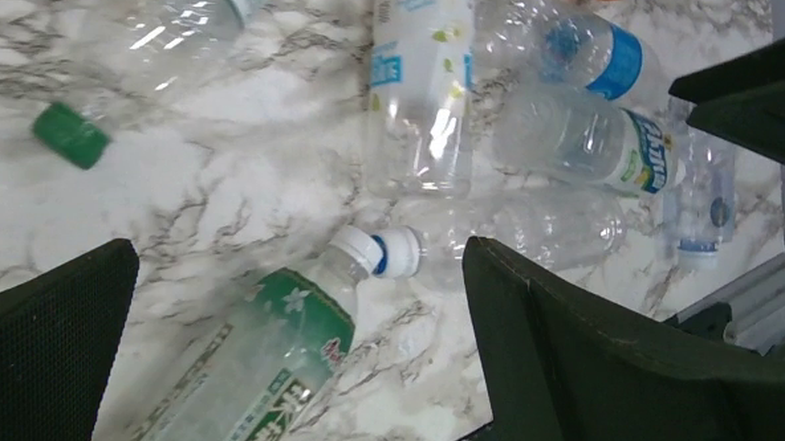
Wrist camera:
[request] How much further along its pointing direction must the tool tip go to reach the level of the white-labelled bottle at 417,151?
A. 1.2 inches
B. 5.6 inches
C. 2.6 inches
D. 0.6 inches
[reply] B
[request] Tell me whether the white-labelled bottle at 417,151 is left or right of the end effector.
A. left
B. right
[reply] B
